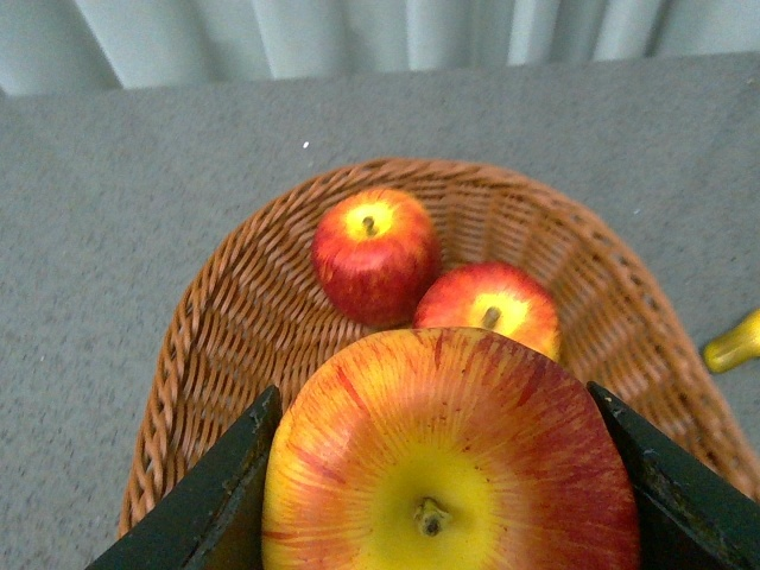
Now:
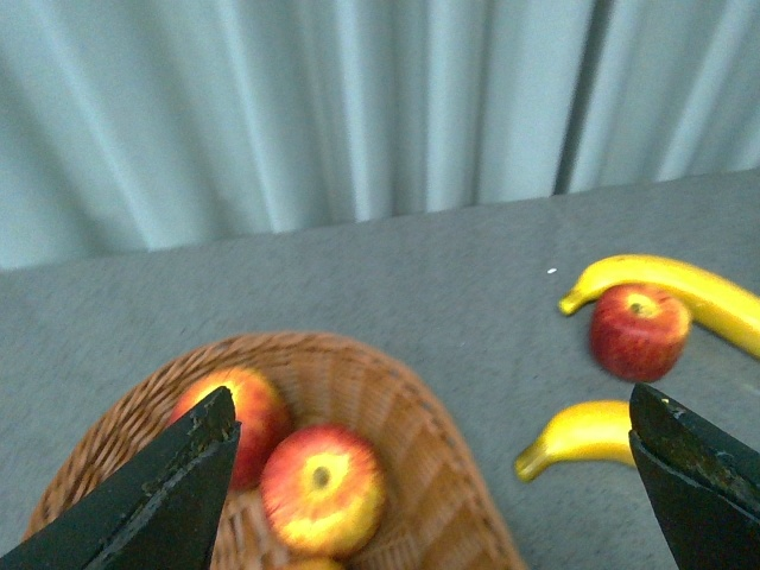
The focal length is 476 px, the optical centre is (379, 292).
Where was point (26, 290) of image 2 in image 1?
[151, 109]
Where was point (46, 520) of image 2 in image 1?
[189, 318]
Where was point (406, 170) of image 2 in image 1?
[583, 0]
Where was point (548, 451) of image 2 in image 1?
[755, 341]
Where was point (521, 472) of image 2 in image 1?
[714, 360]
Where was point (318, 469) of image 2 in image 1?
[492, 309]
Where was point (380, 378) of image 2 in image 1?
[558, 223]
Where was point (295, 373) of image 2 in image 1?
[447, 210]
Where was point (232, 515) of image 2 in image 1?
hidden
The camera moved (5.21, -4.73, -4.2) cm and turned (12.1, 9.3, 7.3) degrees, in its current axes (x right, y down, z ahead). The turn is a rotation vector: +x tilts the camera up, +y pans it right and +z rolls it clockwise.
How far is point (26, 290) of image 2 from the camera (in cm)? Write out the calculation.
In image 1: (151, 109)
Lens distortion: small
Without the rotation = (151, 109) rotated by (-12.1, -9.3, -7.3) degrees = (46, 241)
Disparity in y = 241 - 290 = -49 px
Pixels from centre = 241 - 292 = -51 px
Depth = (focal length · move down - pixels from centre · move ahead) / disparity = (476 · (-4.73) - (-51) · (-4.2)) / (-49) = (-2251.48 - 214.2) / (-49) = -2465.68 / (-49) = 50.3 cm
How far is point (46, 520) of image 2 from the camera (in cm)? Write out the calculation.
In image 1: (189, 318)
Lens distortion: small
Without the rotation = (189, 318) rotated by (-12.1, -9.3, -7.3) degrees = (94, 461)
Disparity in y = 461 - 520 = -59 px
Pixels from centre = 461 - 292 = 169 px
Depth = (focal length · move down - pixels from centre · move ahead) / disparity = (476 · (-4.73) - 169 · (-4.2)) / (-59) = (-2251.48 - (-709.8)) / (-59) = -1541.68 / (-59) = 26.1 cm
